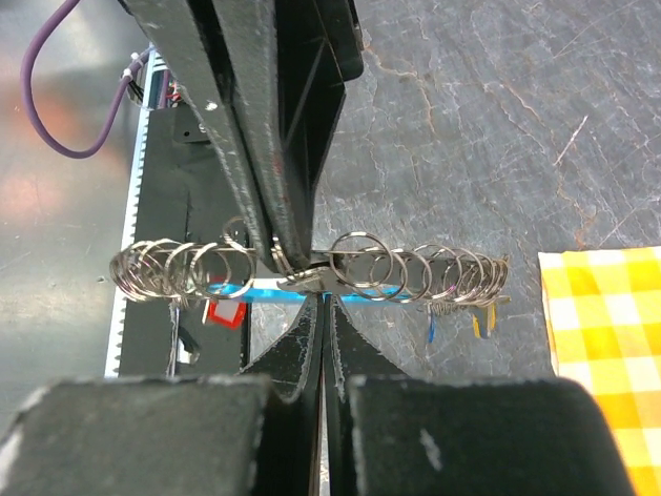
### Need depth of the point at 452,404 from the camera. Measure in centimetres. Roughly is fine.
3

### Need depth of the point at 302,283 from the camera. Measure in centimetres. Roughly is fine.
14

### Need depth of the point at 20,176 from the camera. Measure in centimetres. Roughly is fine.
45

### Need depth of the point at 405,236 from the camera. Measure in centimetres. Roughly is fine.
38

### Need depth of the point at 20,161 from the camera. Measure in centimetres. Roughly is fine.
46

### Need depth of the point at 548,225 from the camera. Measure in centimetres. Roughly is fine.
37

### From where this photo was taken, how far away is the point at 480,365? Measure in centimetres. Roughly is fine.
34

